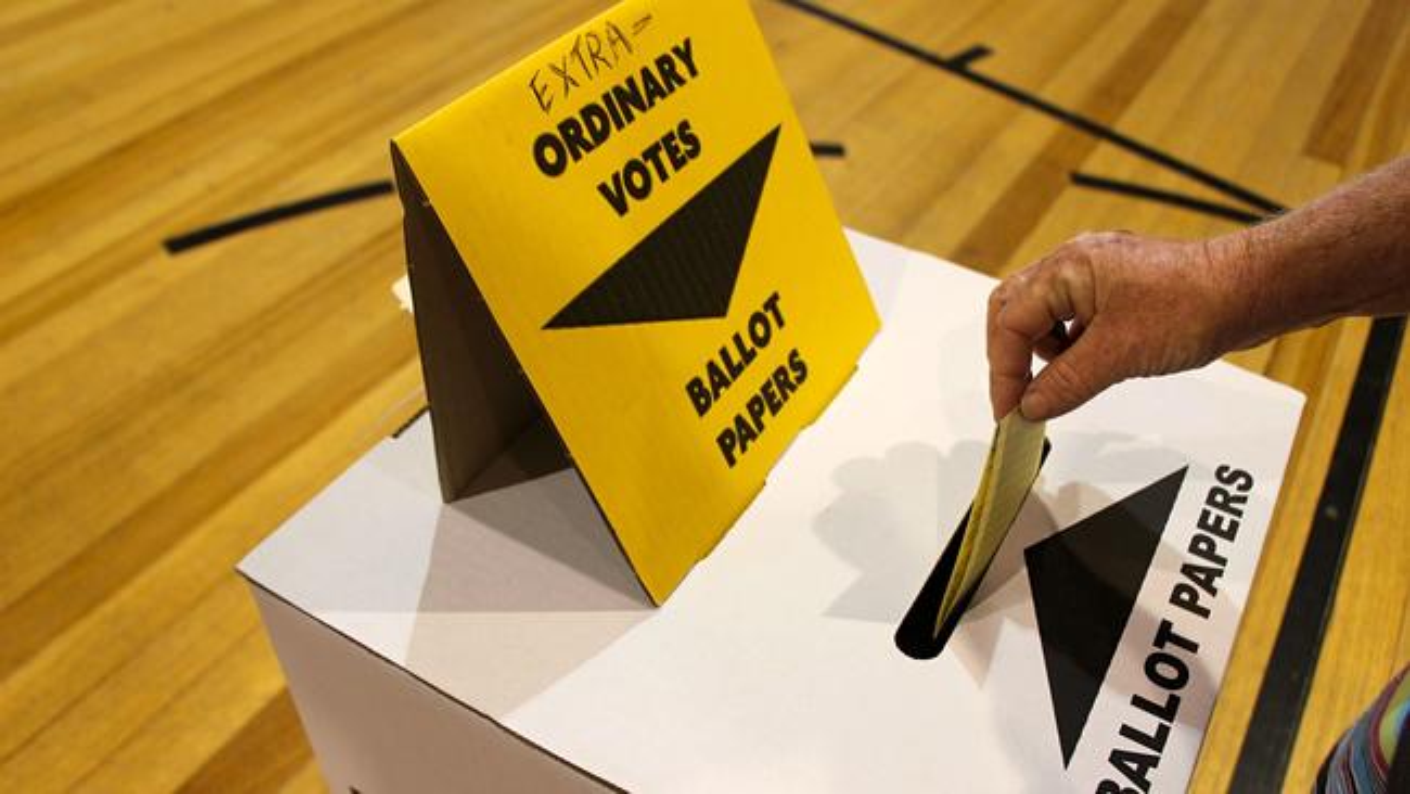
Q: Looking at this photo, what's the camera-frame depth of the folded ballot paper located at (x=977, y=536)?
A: 59.0 centimetres
